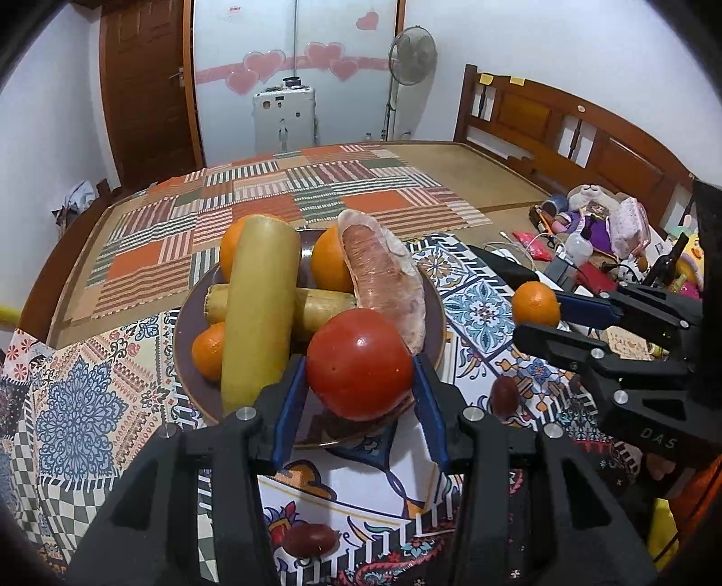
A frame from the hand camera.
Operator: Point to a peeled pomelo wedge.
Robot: <387, 288>
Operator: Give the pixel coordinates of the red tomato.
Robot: <359, 363>
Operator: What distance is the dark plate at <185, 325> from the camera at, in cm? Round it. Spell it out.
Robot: seventeen centimetres
